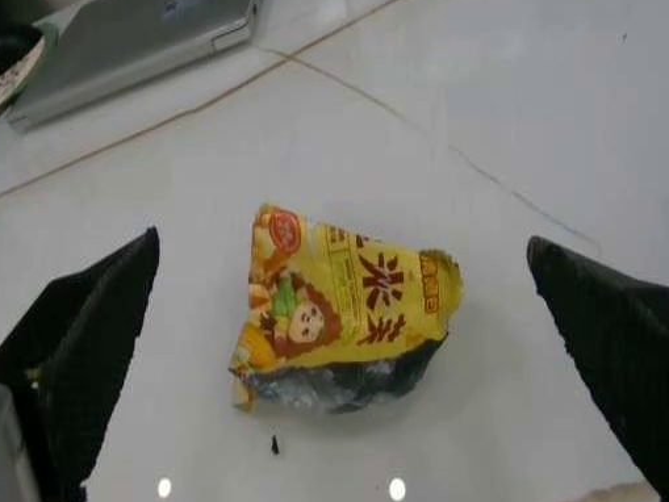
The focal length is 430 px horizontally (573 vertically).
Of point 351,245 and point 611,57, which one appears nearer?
point 351,245

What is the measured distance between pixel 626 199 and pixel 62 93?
0.48 m

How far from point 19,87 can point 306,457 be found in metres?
0.58

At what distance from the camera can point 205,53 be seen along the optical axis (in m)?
0.37

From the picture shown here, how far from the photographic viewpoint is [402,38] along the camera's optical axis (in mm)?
303

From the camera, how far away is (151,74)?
0.39 m

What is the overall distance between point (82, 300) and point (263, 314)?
120 millimetres

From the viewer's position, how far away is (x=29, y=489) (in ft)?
0.21

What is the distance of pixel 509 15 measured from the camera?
0.28m

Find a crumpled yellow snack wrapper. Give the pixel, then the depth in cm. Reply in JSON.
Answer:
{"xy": [334, 308], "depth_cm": 18.9}

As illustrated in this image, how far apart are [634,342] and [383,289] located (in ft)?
0.33

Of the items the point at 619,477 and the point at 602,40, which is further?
the point at 602,40

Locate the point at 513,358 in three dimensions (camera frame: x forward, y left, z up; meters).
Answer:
(0.177, -0.071, -0.032)

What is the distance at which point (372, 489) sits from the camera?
16.9cm

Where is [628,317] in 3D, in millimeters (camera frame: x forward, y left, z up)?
(88, -58, -10)

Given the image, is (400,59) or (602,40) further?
(400,59)

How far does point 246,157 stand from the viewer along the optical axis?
0.969 ft

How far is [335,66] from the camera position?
31.3cm
